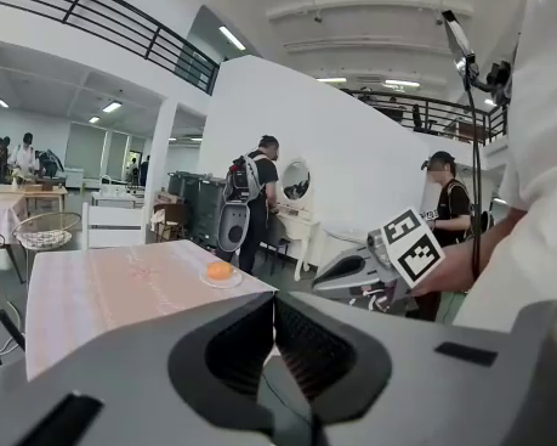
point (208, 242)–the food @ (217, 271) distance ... 201.5 cm
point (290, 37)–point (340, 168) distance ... 524.4 cm
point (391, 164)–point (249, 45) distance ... 506.1 cm
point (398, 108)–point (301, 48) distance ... 369.8 cm
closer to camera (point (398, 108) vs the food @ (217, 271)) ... the food @ (217, 271)
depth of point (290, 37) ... 402.0 cm
